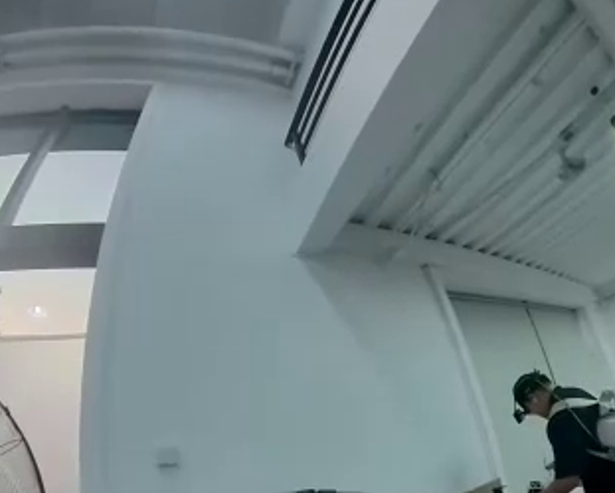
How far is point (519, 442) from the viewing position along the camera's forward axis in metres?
2.007

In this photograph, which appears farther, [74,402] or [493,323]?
[493,323]

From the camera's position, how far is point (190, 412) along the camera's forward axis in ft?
3.987

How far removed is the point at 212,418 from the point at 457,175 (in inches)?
92.39

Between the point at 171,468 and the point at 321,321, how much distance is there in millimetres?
1204

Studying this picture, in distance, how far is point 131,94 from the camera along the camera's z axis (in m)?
3.231

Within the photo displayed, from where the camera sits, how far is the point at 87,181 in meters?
2.460

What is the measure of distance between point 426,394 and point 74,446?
224.0 centimetres

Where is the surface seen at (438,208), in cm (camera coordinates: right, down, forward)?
(108.4, -35.4, 248.7)

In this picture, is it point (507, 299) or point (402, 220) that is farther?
point (507, 299)

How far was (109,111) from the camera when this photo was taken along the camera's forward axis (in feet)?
10.728

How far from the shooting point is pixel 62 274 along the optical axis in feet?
5.958

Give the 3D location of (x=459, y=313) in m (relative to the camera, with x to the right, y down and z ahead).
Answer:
(1.541, 0.607, 2.773)

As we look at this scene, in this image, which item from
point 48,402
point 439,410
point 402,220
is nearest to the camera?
point 48,402

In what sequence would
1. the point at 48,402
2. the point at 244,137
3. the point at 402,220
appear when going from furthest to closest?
the point at 244,137
the point at 402,220
the point at 48,402

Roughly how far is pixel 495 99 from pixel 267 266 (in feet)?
5.993

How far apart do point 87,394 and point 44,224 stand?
1535mm

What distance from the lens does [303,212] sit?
6.828 feet

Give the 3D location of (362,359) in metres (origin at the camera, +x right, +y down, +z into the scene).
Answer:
(0.356, 0.698, 1.768)

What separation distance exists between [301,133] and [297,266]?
1.396 m

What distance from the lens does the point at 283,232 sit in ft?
7.404

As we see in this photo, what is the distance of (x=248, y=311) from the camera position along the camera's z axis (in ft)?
5.593
